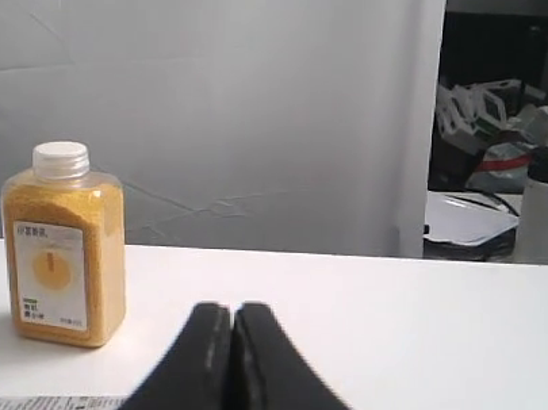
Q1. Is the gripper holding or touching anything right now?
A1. No, the gripper does not appear to be holding or touching anything.

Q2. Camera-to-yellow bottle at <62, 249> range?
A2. approx. 50.1cm

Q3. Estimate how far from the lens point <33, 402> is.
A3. approx. 43.2cm

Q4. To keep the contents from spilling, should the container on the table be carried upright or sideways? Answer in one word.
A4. Upright

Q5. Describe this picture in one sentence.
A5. A clear plastic bottle filled with yellow grains stands on the left of a white table, with dark gripper fingers at the bottom, a pale grey sheet behind and some clutter at the right.

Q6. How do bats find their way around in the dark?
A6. Many bats make high-pitched calls and listen for the echoes.

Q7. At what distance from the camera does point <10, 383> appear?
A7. approx. 47.8cm

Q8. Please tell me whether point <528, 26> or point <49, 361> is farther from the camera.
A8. point <528, 26>

